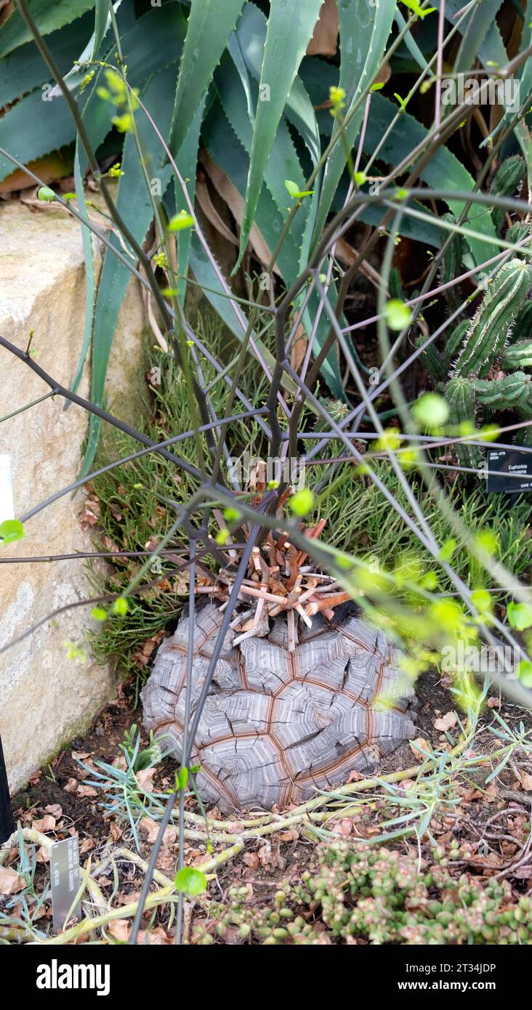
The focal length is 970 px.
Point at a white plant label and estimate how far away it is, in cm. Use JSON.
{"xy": [65, 880], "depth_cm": 98.2}
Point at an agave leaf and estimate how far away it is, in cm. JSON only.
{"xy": [136, 224], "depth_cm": 127.2}
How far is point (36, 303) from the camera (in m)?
1.190
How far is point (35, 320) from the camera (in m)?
1.190
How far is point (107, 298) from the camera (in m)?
1.242
